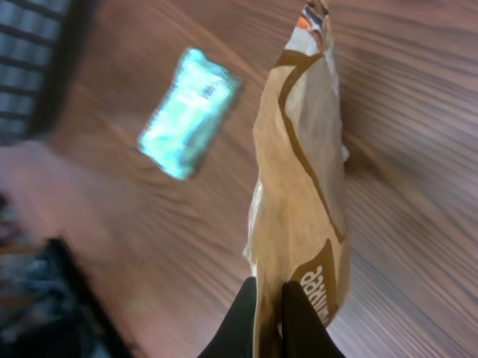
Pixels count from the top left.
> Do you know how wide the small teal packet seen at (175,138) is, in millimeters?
68 millimeters
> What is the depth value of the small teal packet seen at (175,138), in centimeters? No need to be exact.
33 centimeters
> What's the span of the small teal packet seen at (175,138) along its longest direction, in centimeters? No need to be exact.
12 centimeters
